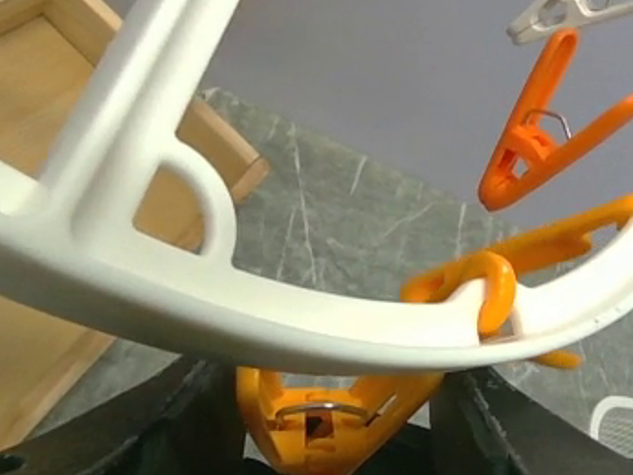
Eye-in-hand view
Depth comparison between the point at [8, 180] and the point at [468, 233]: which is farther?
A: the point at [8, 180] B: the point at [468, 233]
B
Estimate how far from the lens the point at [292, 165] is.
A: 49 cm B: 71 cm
B
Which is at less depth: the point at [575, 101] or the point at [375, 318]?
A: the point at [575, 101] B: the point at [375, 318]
B
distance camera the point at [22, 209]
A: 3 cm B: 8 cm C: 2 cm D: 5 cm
B
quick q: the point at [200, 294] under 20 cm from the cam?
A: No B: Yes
B
